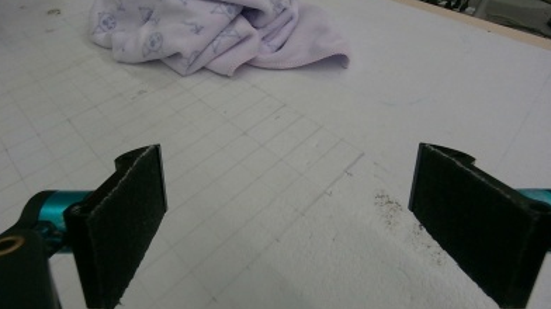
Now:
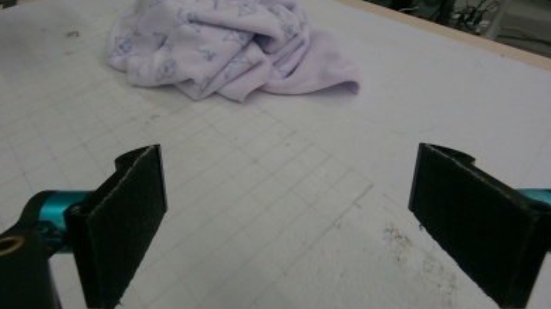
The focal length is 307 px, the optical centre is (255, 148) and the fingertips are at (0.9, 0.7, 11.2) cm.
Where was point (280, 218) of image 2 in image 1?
[271, 187]
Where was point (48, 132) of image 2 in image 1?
[30, 109]
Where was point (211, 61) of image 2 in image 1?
[199, 34]
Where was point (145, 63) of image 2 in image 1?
[131, 38]
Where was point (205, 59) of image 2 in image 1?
[193, 32]
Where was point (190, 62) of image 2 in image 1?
[177, 36]
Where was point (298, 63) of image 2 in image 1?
[287, 38]
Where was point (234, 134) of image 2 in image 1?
[223, 107]
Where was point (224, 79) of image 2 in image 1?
[212, 53]
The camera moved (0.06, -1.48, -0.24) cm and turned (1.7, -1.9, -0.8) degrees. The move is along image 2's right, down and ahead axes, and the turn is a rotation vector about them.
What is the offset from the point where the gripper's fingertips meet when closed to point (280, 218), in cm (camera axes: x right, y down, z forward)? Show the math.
Match in image 1: (271, 187)
Lens distortion: small
With the camera's turn undone = (271, 187) rotated by (-1.7, 1.9, 0.8) degrees = (281, 197)
Shift in y = 197 - 218 = -21 px
Pixels from centre = 197 - 148 = 49 px
Depth = (focal length × move down - pixels from centre × move ahead) / shift = (307 × (-1.48) - 49 × (-0.24)) / (-21) = (-454.36 - (-11.76)) / (-21) = -442.6 / (-21) = 21.1 cm
Right of the camera = (x - centre x) × depth / focal length = (280 - 255) × 21.1 / 307 = 1.7 cm
Down from the camera = (y - centre y) × depth / focal length = (218 - 148) × 21.1 / 307 = 4.8 cm
Offset = (right, down, depth) - fingertips = (1.7, 4.8, 21.1) - (0.9, 0.7, 11.2) = (0.8, 4.1, 9.9) cm
If I closed now, would that point be between the fingertips? no
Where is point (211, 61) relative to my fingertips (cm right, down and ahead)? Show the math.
Match in image 1: (199, 34)
Lens distortion: small
With the camera's turn undone = (199, 34) rotated by (-1.7, 1.9, 0.8) degrees = (211, 44)
Shift in y = 44 - 61 = -17 px
Pixels from centre = 44 - 148 = -104 px
Depth = (focal length × move down - pixels from centre × move ahead) / shift = (307 × (-1.48) - (-104) × (-0.24)) / (-17) = (-454.36 - 24.96) / (-17) = -479.32 / (-17) = 28.2 cm
Right of the camera = (x - centre x) × depth / focal length = (211 - 255) × 28.2 / 307 = -4.0 cm
Down from the camera = (y - centre y) × depth / focal length = (61 - 148) × 28.2 / 307 = -8.0 cm
Offset = (right, down, depth) - fingertips = (-4.0, -8.0, 28.2) - (0.9, 0.7, 11.2) = (-4.9, -8.7, 17.0) cm
If I closed now, would that point be between the fingertips? no
